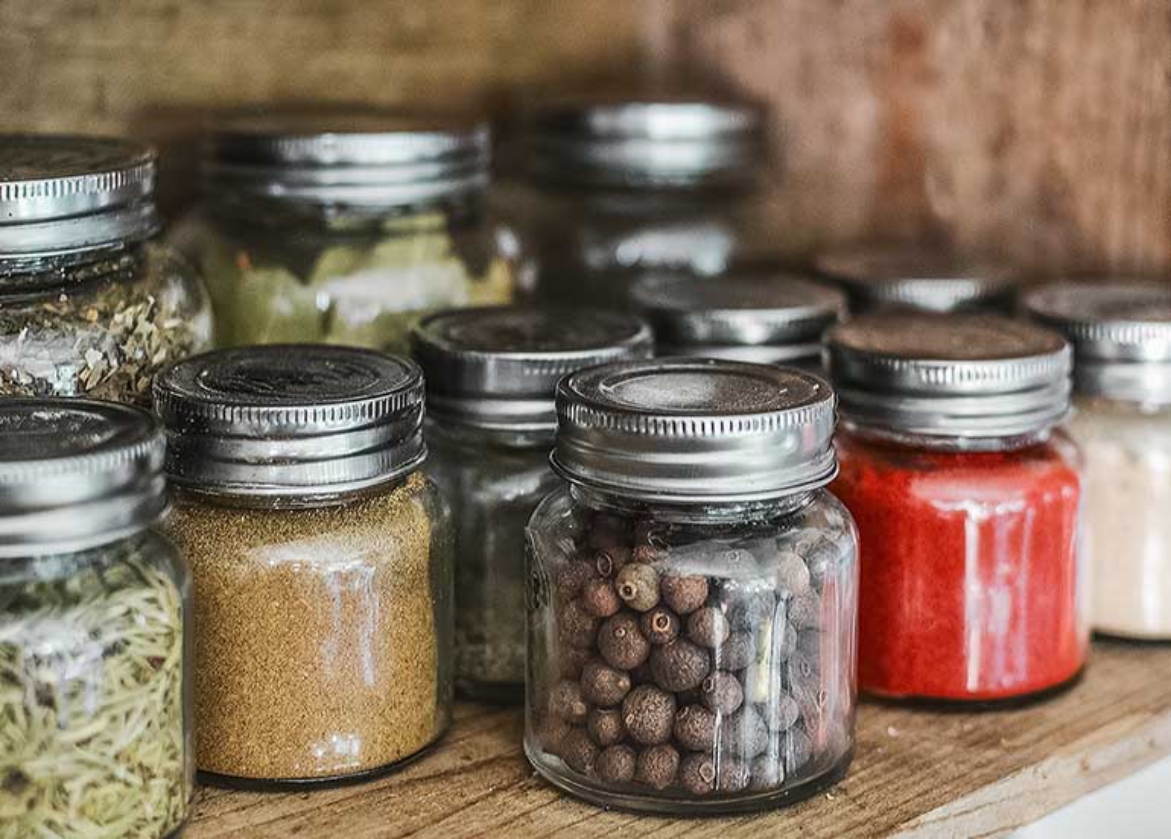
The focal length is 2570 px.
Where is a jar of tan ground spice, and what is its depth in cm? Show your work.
Location: (307, 561)
Endpoints: (283, 345), (335, 777)
Size in the image = √((335 - 283)² + (777 - 345)²) = 435 px
Physical size ≈ 6.7 cm
Depth = focal length × physical size / size in the image = 2570 × 6.7 / 435 = 39.6 cm
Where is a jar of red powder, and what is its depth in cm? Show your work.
Location: (960, 505)
Endpoints: (936, 316), (984, 699)
Size in the image = √((984 - 936)² + (699 - 316)²) = 386 px
Physical size ≈ 6.5 cm
Depth = focal length × physical size / size in the image = 2570 × 6.5 / 386 = 43.3 cm
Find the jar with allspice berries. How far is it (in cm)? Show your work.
Location: (694, 592)
Endpoints: (689, 810), (694, 359)
Size in the image = √((694 - 689)² + (810 - 359)²) = 451 px
Physical size ≈ 6.9 cm
Depth = focal length × physical size / size in the image = 2570 × 6.9 / 451 = 39.3 cm
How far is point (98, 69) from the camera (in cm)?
48.8
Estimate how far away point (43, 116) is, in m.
0.482
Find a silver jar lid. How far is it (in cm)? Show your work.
Location: (695, 429)
Endpoints: (558, 426), (832, 432)
Size in the image = √((832 - 558)² + (432 - 426)²) = 274 px
Physical size ≈ 4.2 cm
Depth = focal length × physical size / size in the image = 2570 × 4.2 / 274 = 39.4 cm
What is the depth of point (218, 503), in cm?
39.8
